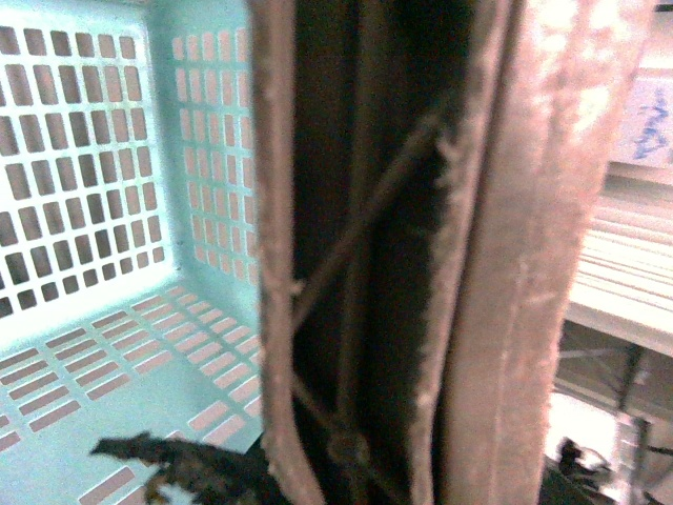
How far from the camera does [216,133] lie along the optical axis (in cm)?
26.8

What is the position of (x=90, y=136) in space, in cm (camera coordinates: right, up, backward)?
(-15.8, 7.9, -26.8)

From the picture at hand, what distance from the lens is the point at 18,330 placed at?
0.869 ft

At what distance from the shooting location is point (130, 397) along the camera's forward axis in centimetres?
24.4

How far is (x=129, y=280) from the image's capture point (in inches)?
12.41

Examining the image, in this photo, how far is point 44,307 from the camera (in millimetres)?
275

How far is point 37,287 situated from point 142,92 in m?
0.146

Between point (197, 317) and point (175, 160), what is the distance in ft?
0.377

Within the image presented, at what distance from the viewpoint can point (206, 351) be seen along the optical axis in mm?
279

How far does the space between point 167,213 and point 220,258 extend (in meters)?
0.059

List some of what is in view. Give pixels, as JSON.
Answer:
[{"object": "handle", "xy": [484, 264]}]

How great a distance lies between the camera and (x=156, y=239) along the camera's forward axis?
0.322 metres

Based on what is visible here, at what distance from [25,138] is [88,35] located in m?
0.073

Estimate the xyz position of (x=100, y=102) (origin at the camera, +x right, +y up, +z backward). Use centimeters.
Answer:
(-15.1, 10.0, -26.6)

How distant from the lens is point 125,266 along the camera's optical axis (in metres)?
0.310
